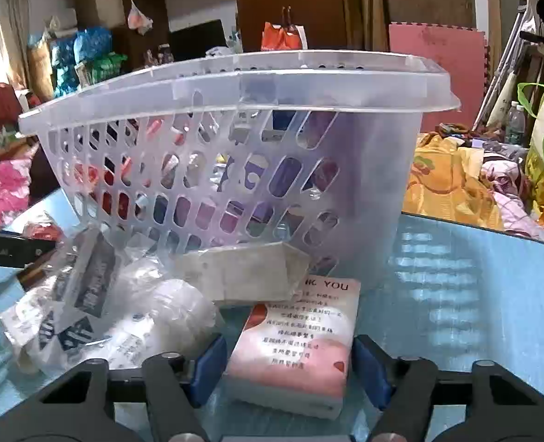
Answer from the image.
In camera coordinates, point (303, 143) has a depth of 14 cm.
The real-world distance between point (206, 316) and the pale wrapped block at (242, 274) is approximately 3 cm.
Of the pale wrapped block at (242, 274) and point (498, 150), the one in front from the camera's view is the pale wrapped block at (242, 274).
